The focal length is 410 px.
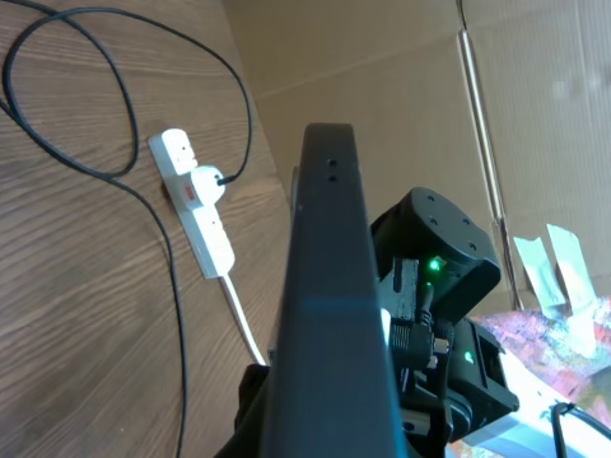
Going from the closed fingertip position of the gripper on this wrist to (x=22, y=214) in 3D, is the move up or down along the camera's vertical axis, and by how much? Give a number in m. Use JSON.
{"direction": "up", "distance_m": 0.046}

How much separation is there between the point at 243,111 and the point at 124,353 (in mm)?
553

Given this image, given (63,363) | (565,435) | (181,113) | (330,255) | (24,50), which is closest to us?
(330,255)

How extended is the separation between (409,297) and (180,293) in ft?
1.271

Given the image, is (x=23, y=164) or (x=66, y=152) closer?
(x=23, y=164)

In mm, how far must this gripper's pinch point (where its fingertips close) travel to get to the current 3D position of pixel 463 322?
224

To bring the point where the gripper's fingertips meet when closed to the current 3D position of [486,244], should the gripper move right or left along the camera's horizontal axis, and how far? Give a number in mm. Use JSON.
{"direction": "right", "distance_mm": 102}

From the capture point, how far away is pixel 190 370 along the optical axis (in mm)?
512

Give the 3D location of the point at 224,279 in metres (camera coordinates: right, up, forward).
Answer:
(-0.118, -0.074, 0.617)

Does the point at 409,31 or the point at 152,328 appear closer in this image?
the point at 152,328

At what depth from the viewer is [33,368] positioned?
13.38 inches

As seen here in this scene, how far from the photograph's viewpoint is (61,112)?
42.3 cm

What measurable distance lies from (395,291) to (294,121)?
2.439 ft

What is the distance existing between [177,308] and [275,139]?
0.511m

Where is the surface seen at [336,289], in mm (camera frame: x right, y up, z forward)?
(5, -10, 71)

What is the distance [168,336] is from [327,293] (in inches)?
18.38

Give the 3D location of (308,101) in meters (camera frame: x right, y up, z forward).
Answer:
(0.008, 0.270, 0.876)

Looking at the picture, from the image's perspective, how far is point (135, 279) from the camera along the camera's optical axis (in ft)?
1.520

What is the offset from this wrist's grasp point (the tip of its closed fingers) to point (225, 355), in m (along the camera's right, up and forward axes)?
(-0.116, -0.145, 0.495)

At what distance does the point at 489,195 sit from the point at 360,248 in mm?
853

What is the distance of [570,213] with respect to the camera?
0.815m

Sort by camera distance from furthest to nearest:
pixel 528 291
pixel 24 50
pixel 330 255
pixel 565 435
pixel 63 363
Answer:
pixel 528 291, pixel 24 50, pixel 63 363, pixel 565 435, pixel 330 255

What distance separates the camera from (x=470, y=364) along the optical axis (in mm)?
258

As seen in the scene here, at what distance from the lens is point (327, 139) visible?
0.385 ft

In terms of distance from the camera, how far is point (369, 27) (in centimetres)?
80.0

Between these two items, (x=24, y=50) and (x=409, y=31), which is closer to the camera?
(x=24, y=50)

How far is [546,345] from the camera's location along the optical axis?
0.922 m
